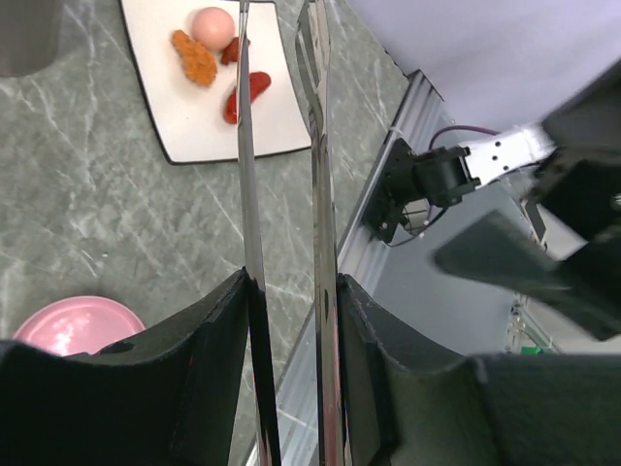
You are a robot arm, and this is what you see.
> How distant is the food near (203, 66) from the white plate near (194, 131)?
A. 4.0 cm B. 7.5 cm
B
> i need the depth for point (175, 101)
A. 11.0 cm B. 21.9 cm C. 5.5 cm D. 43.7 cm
D
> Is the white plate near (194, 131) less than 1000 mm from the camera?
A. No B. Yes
B
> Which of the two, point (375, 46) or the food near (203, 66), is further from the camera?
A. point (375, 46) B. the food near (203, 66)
A
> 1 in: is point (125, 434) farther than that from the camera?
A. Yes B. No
A
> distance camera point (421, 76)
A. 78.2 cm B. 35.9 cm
A
